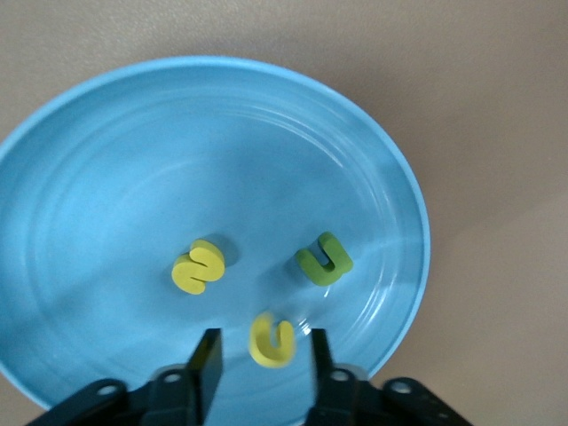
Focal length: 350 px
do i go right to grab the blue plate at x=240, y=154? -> no
